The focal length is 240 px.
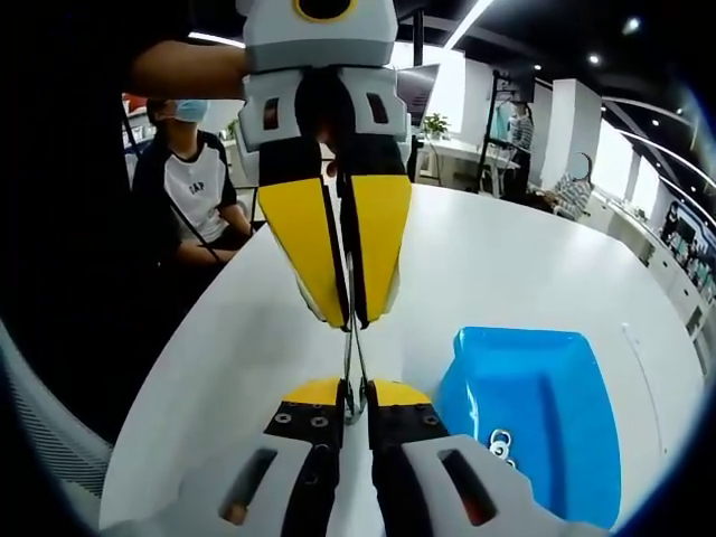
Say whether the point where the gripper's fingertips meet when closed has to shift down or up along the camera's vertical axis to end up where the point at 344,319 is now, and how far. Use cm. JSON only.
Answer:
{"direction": "up", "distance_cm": 4.5}

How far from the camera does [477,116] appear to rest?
9.650 feet

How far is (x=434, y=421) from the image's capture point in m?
0.069

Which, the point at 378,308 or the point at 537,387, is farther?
the point at 537,387

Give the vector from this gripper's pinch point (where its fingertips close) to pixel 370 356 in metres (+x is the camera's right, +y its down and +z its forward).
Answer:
(0.005, 0.002, 0.049)

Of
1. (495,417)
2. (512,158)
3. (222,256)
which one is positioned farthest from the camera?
(512,158)

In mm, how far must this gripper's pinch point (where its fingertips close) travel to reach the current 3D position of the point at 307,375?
55

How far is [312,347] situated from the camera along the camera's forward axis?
179mm

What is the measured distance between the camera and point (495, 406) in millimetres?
132

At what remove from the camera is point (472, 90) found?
8.906 ft

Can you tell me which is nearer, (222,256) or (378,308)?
(378,308)

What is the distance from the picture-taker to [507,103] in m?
1.113

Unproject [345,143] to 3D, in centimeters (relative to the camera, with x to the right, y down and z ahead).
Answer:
(-0.5, -5.0, 8.2)

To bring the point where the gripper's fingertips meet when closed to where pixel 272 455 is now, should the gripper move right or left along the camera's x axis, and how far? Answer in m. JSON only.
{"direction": "left", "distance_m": 0.028}

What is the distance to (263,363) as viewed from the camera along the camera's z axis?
163 millimetres

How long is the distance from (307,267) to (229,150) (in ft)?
11.147

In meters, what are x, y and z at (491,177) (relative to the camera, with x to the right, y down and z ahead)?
(1.215, -0.882, 1.801)

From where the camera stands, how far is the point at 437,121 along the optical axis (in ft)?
7.754

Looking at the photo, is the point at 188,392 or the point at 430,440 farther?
the point at 188,392

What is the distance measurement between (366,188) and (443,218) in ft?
1.135

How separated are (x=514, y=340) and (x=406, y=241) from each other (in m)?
0.212

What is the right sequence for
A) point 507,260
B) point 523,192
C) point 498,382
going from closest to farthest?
point 498,382 → point 507,260 → point 523,192

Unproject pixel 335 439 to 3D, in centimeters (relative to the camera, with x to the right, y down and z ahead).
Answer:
(-0.8, 5.2, 6.1)

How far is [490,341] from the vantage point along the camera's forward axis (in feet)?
0.427

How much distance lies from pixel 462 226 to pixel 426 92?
459 mm

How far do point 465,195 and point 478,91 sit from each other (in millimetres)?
3946

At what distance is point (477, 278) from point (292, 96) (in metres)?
0.261
